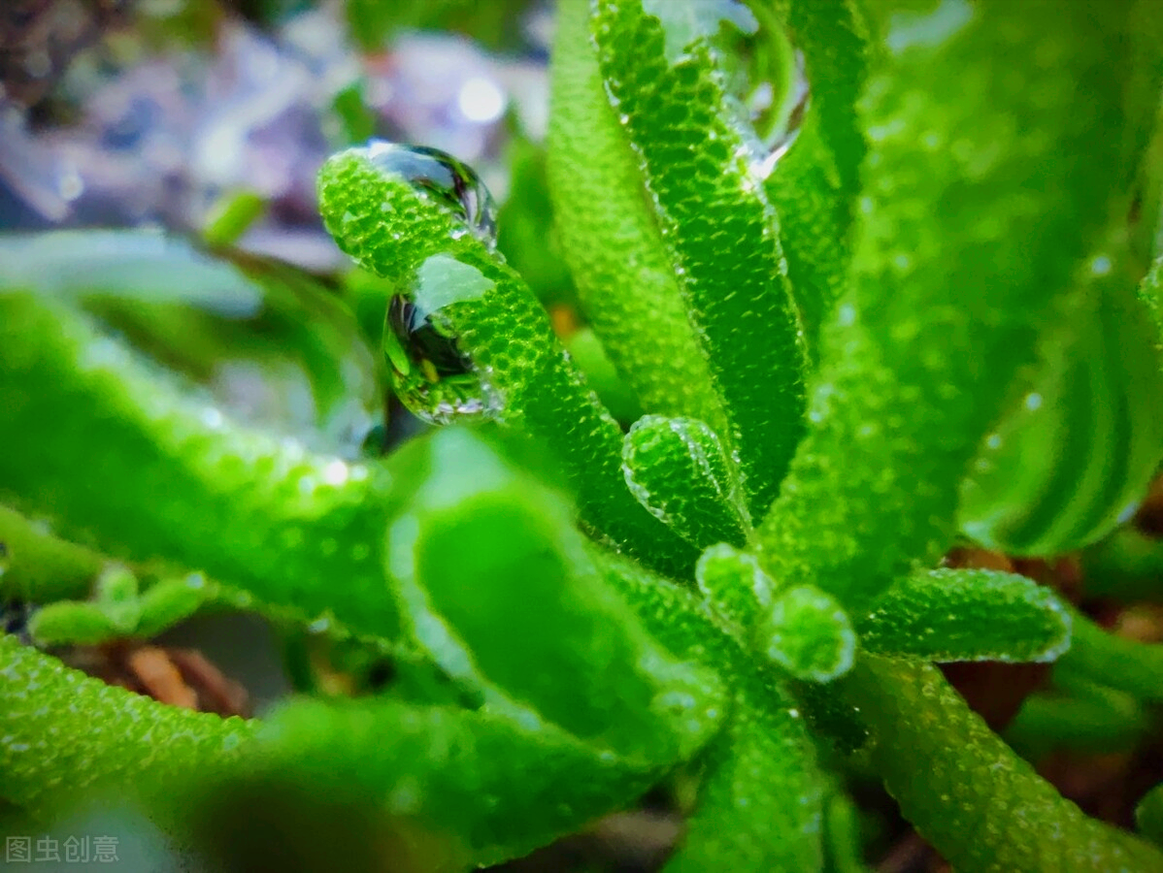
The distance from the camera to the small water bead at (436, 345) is 3.3 centimeters.
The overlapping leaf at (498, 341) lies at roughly 3.2 centimeters from the camera.
